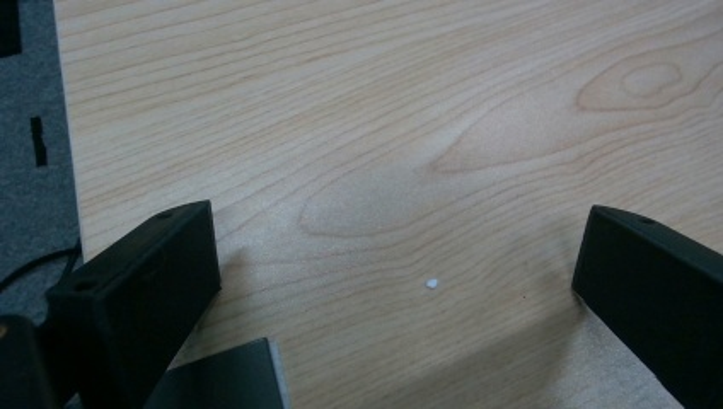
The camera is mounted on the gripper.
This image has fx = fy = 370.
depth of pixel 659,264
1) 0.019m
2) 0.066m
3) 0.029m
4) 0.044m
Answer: 2
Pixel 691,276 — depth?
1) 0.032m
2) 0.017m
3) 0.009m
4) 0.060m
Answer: 4
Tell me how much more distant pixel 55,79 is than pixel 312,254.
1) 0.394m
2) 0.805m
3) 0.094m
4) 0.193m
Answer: 2
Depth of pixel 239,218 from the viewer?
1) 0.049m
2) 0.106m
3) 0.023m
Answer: 2
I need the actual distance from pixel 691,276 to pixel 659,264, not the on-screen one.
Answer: 0.006m.
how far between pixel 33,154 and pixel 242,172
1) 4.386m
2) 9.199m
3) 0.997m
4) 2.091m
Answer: 3
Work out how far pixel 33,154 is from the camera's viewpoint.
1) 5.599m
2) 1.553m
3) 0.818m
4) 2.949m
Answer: 3
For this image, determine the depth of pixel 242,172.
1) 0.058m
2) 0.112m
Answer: 2
